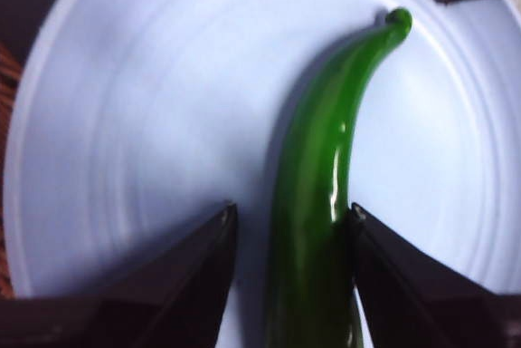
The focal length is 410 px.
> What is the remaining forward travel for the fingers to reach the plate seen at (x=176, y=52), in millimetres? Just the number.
17
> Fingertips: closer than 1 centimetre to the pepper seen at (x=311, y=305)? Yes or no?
No.
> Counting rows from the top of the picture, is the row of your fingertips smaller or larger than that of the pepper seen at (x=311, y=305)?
Smaller.
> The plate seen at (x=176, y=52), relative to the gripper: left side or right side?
left
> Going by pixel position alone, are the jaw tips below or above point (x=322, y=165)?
Below.
